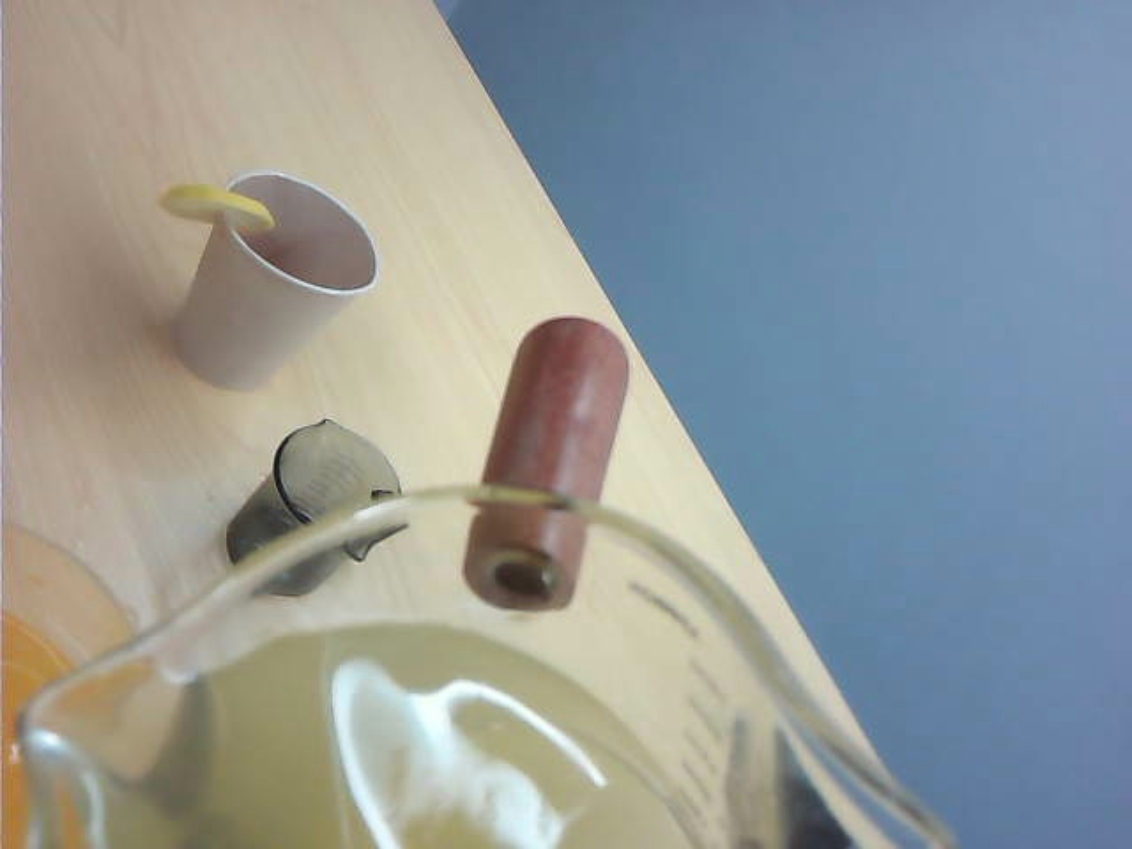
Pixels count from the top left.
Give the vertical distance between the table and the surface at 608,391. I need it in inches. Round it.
It's 11 inches up.
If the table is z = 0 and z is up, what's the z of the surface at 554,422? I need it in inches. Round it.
Its height is 11 inches.
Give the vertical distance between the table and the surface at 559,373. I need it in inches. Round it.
It's 11 inches up.
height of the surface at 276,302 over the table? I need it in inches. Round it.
Its height is 3 inches.
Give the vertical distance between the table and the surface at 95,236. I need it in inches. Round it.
Its height is 0 inches.
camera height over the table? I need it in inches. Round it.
The camera is at 13 inches.
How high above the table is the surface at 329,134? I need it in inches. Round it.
Its height is 0 inches.
